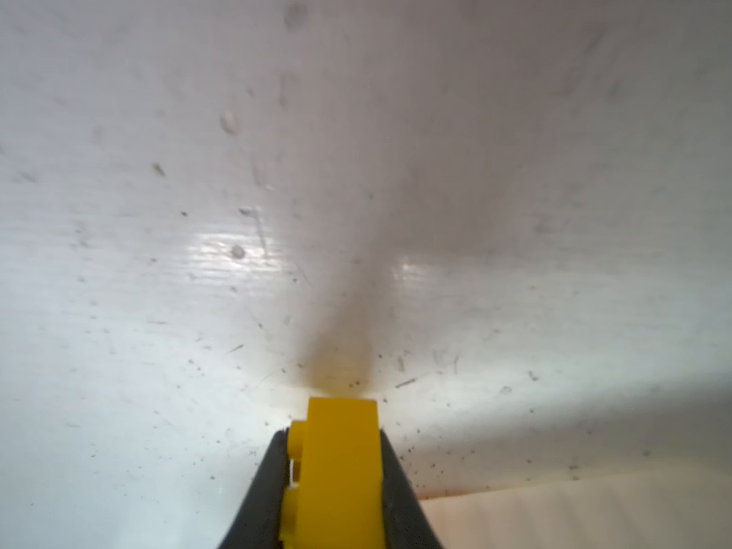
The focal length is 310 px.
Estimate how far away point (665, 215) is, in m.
0.068
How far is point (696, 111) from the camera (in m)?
0.058
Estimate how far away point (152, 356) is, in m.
0.102
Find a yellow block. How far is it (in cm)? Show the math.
Location: (332, 508)
Opposite edges: (295, 473), (382, 473)
Span in the image = 382 - 295 = 87 px
Actual span ≈ 2.1 cm
Distance from the camera = focal length * actual span / span in the image = 310 * 2.1 / 87 = 7.5 cm
